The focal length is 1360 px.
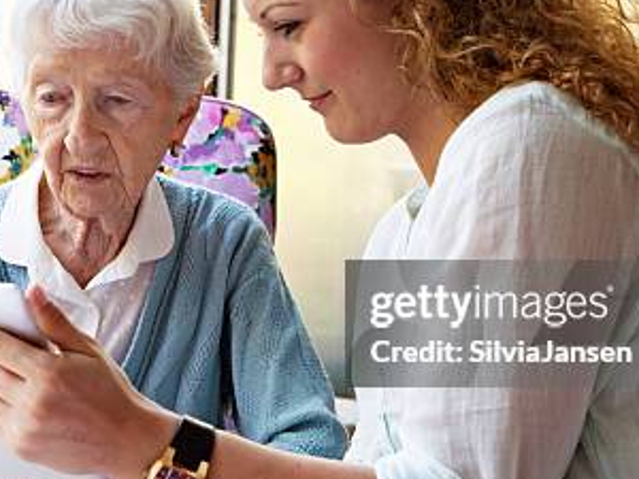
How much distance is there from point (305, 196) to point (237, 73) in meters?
0.35

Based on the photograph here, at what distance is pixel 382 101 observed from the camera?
48.7 inches

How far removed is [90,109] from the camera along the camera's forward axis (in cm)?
158

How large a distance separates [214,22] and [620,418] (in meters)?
2.40

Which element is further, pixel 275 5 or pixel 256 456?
pixel 275 5

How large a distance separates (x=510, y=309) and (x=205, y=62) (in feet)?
2.47

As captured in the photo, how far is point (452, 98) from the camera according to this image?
1.16 meters

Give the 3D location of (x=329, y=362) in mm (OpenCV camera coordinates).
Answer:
(22, 293, 3263)

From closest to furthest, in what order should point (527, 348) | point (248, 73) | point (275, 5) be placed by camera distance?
point (527, 348)
point (275, 5)
point (248, 73)

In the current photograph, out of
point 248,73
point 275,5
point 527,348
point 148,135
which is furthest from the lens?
point 248,73

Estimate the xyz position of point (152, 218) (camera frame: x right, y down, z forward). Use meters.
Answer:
(-0.20, -0.03, 1.65)

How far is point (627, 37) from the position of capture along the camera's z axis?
3.91 ft

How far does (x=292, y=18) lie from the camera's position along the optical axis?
1240 mm

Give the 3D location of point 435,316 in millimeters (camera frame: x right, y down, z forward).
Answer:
(88, 58, 1044)

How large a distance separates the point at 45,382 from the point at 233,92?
93.2 inches

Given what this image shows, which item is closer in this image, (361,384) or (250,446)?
(250,446)

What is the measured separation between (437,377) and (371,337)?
0.19 metres

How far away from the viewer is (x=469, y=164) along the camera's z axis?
3.37 ft

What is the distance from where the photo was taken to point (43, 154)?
1.60m

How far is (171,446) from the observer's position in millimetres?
1032

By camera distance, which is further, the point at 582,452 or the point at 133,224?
the point at 133,224

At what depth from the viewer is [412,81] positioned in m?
1.22

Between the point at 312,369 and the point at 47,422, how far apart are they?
24.9 inches
